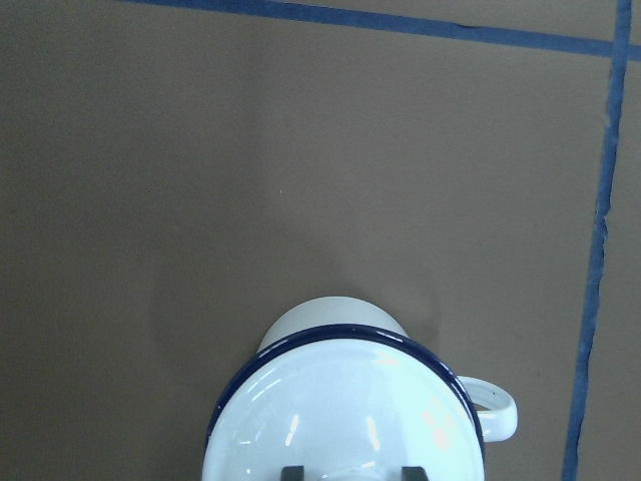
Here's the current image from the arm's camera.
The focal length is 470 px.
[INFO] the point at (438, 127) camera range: 28 centimeters
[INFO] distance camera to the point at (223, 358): 28 centimeters
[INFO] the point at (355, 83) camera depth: 28 centimeters
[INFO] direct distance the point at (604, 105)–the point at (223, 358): 28 centimeters
